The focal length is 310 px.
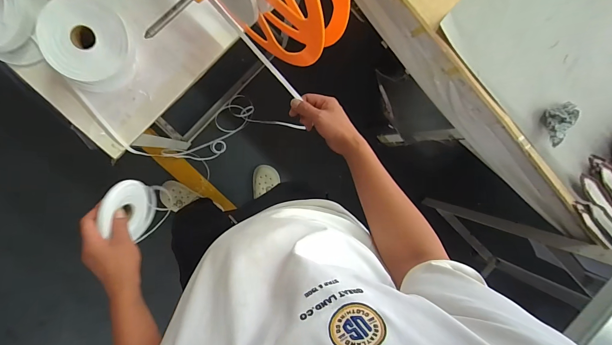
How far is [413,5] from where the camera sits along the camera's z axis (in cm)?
61.0

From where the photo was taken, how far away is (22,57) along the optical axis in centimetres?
55.4

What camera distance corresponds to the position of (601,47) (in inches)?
25.96

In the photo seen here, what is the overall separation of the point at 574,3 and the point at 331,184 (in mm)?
701

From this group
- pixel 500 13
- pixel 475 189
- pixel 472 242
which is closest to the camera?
pixel 500 13

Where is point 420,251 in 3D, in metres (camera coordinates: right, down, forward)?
(0.154, 0.108, 0.420)

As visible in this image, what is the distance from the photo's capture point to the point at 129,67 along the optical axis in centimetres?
54.6

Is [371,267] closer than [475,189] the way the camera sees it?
Yes

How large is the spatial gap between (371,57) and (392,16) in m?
0.70

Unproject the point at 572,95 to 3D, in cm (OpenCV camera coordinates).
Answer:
(56.4, -16.3, 67.9)

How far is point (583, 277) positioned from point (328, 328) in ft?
3.07

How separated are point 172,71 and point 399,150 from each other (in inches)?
45.58

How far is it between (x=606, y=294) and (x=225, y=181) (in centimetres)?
129.8

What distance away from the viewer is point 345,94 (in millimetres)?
1545

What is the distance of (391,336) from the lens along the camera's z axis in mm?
217

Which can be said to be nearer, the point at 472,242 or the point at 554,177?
the point at 554,177

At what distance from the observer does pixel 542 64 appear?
2.141 feet

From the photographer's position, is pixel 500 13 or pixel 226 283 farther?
pixel 500 13

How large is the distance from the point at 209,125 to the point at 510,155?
998 mm

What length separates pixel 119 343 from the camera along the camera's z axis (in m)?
0.40

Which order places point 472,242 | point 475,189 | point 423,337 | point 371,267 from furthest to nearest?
1. point 472,242
2. point 475,189
3. point 371,267
4. point 423,337

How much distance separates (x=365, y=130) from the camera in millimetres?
1465

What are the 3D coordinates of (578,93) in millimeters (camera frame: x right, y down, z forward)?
(573, -165, 676)
